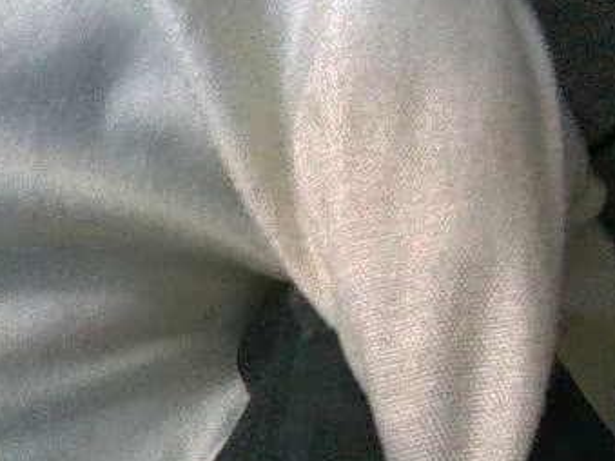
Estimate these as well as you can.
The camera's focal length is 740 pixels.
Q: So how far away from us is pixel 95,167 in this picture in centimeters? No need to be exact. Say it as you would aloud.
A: eight centimetres
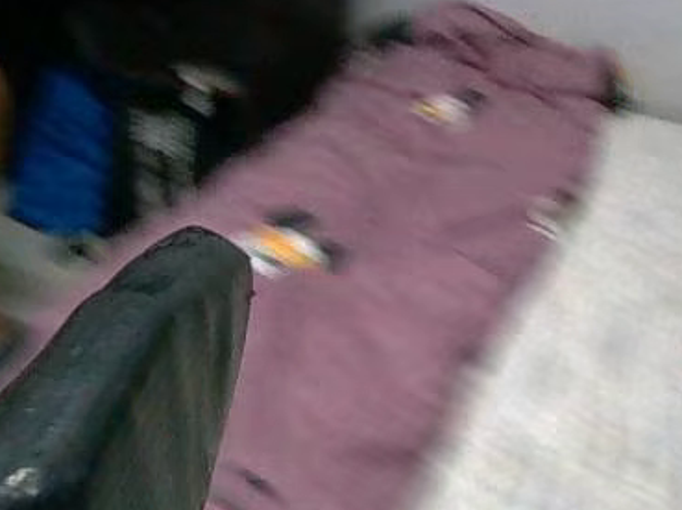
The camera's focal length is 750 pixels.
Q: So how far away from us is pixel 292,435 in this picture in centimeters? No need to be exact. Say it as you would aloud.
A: fifty-seven centimetres
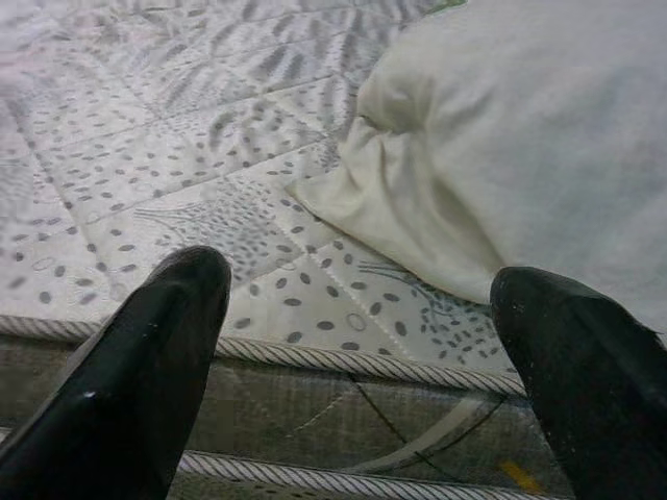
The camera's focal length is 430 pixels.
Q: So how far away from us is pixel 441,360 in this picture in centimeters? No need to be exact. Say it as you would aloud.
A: twenty-two centimetres
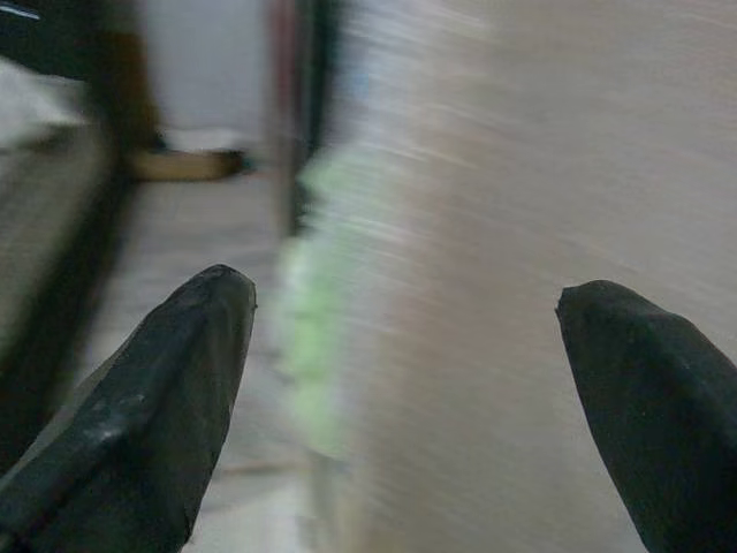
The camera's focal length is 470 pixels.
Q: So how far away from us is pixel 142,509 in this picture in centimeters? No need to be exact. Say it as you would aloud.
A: six centimetres
